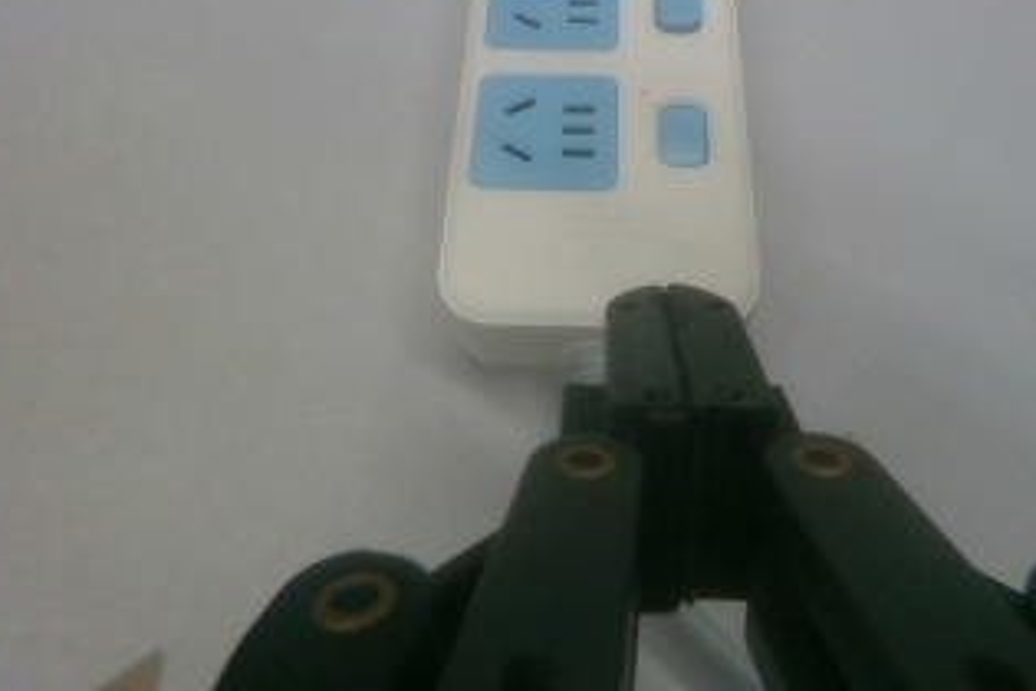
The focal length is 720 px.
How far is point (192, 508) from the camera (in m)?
0.161
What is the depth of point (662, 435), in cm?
8.2
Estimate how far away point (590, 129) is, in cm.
17.1
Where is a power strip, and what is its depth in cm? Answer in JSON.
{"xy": [600, 192], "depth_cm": 16.4}
